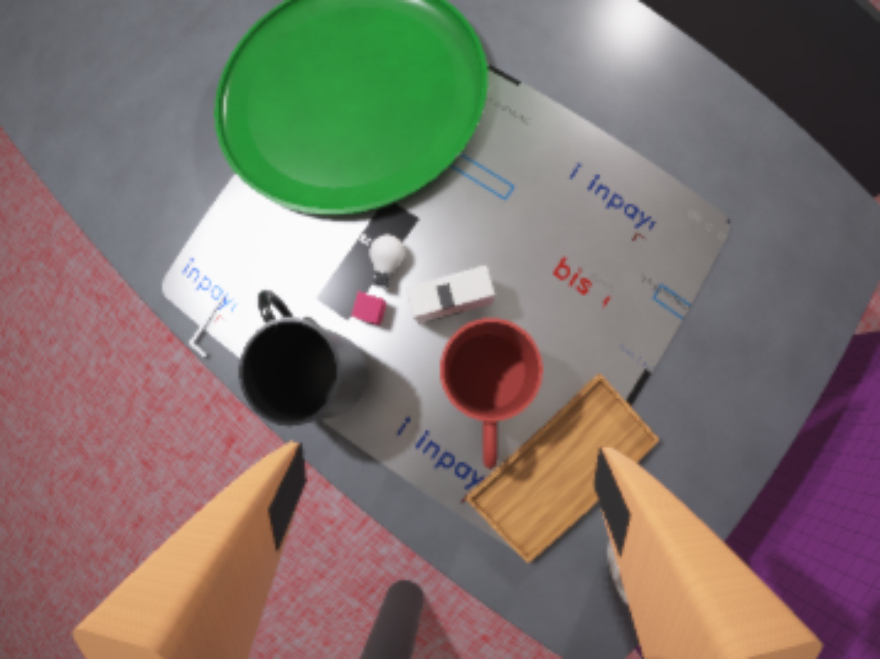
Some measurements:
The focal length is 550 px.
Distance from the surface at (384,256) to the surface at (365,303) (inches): 1.7
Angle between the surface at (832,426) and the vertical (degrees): 0
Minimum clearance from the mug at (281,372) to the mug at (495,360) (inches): 2.6
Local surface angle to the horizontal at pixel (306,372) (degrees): 0
